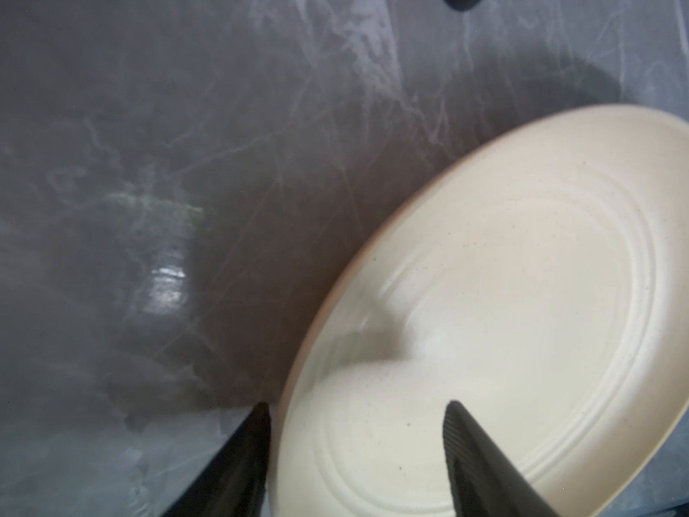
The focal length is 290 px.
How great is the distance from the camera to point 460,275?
9.9cm

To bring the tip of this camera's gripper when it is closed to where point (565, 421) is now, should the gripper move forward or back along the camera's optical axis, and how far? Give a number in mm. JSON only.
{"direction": "forward", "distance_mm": 46}

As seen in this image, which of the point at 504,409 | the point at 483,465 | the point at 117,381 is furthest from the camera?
the point at 504,409

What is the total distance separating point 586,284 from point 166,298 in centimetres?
15.5

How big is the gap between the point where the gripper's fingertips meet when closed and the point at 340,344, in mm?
24

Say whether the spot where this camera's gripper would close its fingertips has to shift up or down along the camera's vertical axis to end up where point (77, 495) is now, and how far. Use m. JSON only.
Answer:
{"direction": "down", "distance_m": 0.023}

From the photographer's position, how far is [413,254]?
3.60 inches

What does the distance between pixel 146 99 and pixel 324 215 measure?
0.05 metres

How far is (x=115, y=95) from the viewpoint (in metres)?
0.07

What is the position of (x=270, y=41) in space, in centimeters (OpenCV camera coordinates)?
(-1.8, -5.1, 7.3)

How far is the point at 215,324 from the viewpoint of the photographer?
0.09 meters

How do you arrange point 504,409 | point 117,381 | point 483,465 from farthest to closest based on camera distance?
point 504,409
point 117,381
point 483,465

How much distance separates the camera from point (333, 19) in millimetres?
74

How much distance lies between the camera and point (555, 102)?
0.10 m

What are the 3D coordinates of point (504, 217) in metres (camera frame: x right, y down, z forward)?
(0.054, -0.013, 0.095)

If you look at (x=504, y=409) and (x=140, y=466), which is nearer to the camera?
(x=140, y=466)

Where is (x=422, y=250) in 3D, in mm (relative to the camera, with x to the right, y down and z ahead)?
(25, -3, 92)

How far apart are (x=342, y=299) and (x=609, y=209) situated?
0.343 feet

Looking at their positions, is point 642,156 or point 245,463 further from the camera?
point 642,156

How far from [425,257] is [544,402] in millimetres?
102

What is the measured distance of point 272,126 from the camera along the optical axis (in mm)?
79

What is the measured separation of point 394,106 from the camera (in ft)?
0.28

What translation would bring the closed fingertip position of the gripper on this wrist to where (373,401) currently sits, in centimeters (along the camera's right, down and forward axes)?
(0.6, -0.2, 0.9)

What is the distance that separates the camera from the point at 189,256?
85 millimetres

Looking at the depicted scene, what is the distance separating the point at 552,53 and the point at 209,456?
17.6cm

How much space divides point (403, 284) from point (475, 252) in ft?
0.09

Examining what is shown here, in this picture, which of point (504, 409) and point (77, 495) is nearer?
point (77, 495)
